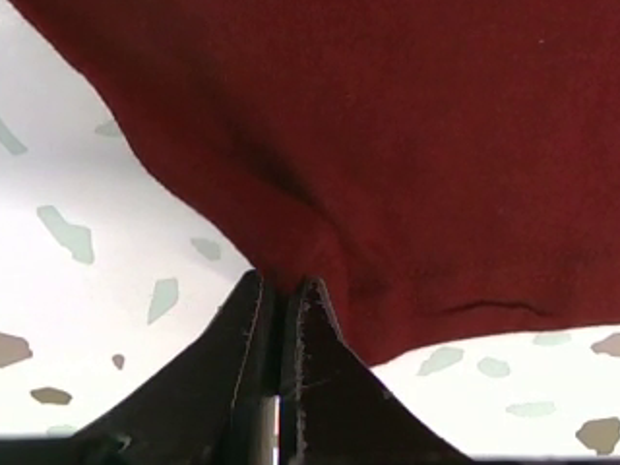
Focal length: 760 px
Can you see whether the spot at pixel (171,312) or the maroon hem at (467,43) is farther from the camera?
spot at pixel (171,312)
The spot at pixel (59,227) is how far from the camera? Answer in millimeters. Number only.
176
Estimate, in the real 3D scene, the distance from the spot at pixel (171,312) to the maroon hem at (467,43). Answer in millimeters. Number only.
98
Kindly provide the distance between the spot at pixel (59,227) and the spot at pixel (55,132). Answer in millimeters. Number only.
25
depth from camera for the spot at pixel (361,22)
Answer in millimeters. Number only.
156
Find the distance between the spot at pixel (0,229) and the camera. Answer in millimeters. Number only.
174
